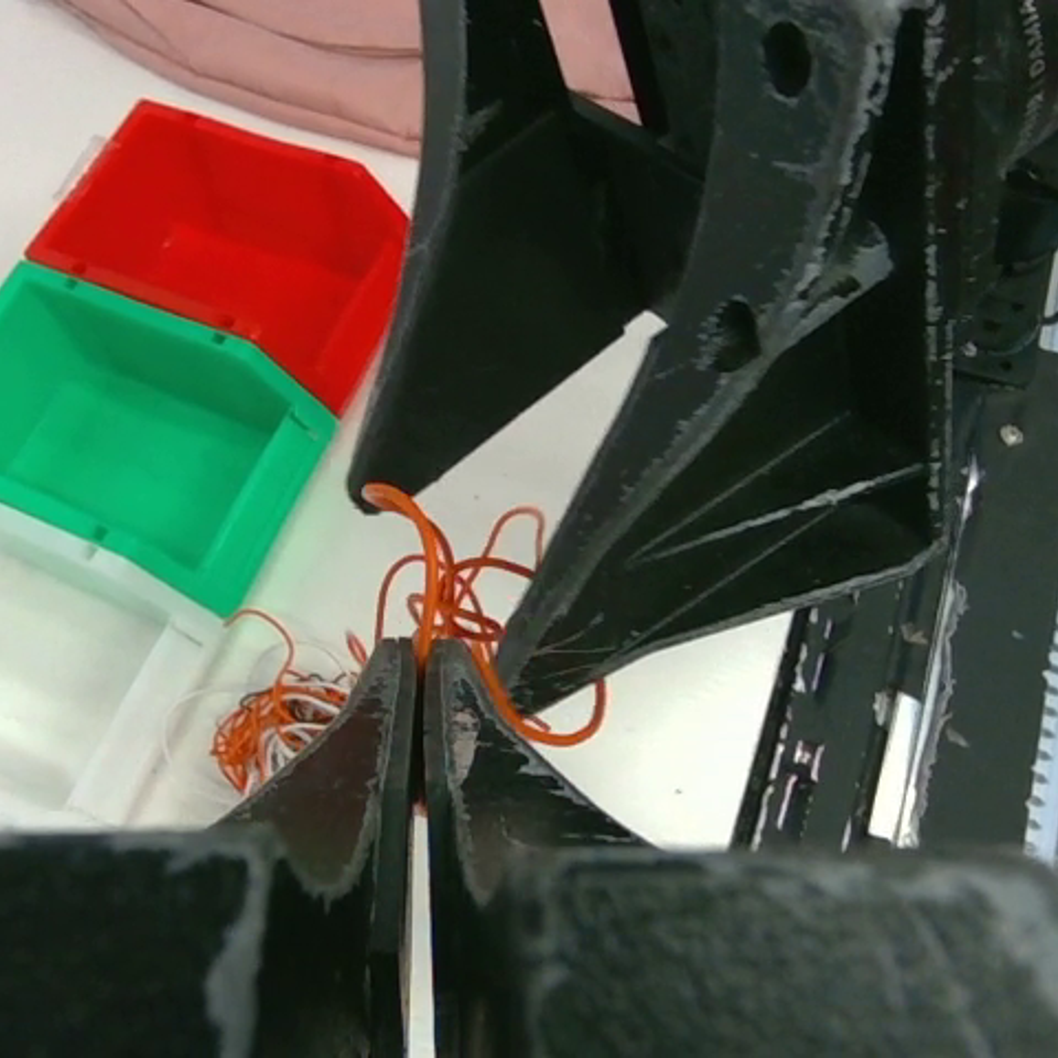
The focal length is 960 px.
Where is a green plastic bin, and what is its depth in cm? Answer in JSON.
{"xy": [104, 413], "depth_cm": 54.2}
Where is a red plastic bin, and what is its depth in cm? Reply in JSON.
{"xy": [234, 225], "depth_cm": 57.5}
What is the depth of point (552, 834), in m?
0.075
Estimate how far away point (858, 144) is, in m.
0.099
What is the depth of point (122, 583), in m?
0.427
